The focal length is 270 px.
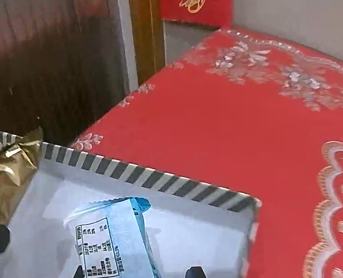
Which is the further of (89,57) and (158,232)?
(89,57)

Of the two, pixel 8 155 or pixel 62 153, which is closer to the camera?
pixel 8 155

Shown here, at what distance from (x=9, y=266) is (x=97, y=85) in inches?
19.12

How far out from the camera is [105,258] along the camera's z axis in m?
0.099

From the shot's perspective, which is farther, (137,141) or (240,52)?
(240,52)

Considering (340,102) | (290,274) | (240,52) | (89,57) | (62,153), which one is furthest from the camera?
(89,57)

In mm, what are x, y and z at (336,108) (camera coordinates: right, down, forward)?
(223, -54, 316)

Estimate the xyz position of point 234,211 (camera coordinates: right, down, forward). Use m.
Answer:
(0.040, 0.044, 0.163)

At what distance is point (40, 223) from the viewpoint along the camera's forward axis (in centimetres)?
17.5

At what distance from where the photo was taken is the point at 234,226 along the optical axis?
6.67 inches

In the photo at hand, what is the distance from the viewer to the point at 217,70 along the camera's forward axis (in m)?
0.367

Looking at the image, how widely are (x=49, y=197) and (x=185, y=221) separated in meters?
0.107

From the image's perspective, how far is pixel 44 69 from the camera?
1.416 ft

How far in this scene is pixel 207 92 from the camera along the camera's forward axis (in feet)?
1.047

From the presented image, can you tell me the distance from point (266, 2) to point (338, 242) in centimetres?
48.9

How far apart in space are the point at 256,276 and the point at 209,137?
0.136m

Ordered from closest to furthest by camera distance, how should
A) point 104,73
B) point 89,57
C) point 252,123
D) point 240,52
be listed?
point 252,123
point 240,52
point 89,57
point 104,73

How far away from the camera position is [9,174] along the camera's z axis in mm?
150

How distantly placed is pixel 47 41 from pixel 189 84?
0.269m

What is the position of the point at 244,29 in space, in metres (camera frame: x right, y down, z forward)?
(0.156, -0.238, 0.529)

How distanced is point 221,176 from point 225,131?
0.060m

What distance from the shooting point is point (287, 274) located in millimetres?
154

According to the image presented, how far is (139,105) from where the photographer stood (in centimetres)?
29.5
